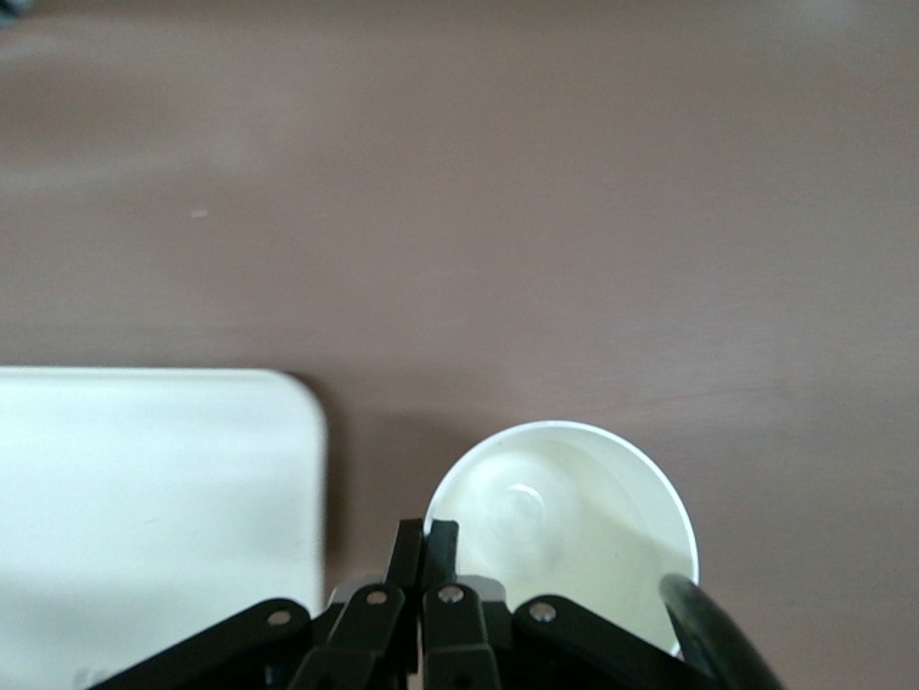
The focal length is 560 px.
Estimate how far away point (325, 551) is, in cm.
27.4
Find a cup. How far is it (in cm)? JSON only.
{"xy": [573, 518], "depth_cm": 20.1}
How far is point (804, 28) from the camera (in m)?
0.289
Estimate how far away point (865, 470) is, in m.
0.270
